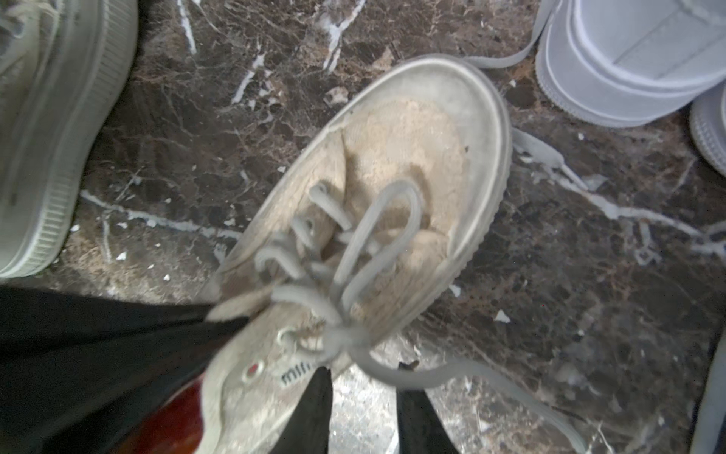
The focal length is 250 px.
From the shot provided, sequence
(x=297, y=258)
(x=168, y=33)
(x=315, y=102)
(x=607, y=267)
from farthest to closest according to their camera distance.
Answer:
(x=168, y=33) > (x=315, y=102) > (x=607, y=267) > (x=297, y=258)

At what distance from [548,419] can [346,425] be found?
0.112 meters

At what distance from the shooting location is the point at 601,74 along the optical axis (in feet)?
0.359

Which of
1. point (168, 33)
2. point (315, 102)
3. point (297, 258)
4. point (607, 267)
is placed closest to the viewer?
point (297, 258)

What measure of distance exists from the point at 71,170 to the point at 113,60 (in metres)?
0.086

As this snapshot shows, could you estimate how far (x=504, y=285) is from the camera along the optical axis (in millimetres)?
143

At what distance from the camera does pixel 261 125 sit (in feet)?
0.592

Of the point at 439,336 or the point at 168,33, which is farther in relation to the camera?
the point at 168,33

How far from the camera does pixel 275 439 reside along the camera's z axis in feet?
0.337

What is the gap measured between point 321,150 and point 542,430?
17.7 cm

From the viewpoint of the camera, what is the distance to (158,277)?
18.9 centimetres

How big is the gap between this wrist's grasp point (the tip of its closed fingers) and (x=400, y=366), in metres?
0.065

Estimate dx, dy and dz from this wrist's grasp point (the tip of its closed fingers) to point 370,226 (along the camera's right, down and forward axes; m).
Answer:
(0.004, -0.053, 0.002)

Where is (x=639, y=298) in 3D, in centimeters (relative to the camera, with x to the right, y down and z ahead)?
(14.4, 3.1, 13.1)

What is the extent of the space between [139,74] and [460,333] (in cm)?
29.9

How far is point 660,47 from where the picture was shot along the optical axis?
0.297 feet

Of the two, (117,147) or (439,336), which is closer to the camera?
(439,336)

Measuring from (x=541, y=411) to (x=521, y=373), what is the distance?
0.020 meters

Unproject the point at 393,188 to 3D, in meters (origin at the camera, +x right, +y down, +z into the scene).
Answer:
(0.014, -0.017, 0.103)

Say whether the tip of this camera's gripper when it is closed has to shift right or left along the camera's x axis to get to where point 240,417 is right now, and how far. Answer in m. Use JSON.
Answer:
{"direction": "left", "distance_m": 0.046}

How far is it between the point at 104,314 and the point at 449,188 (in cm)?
12.6

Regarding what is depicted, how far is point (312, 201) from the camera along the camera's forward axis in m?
0.114

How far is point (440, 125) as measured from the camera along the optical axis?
10.7cm

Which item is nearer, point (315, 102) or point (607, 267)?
point (607, 267)

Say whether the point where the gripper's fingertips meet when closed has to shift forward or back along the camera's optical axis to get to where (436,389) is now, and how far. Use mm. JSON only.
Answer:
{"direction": "forward", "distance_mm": 52}

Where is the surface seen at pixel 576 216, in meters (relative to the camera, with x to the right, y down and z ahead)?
(0.118, -0.008, 0.139)

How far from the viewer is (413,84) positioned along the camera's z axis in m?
0.108
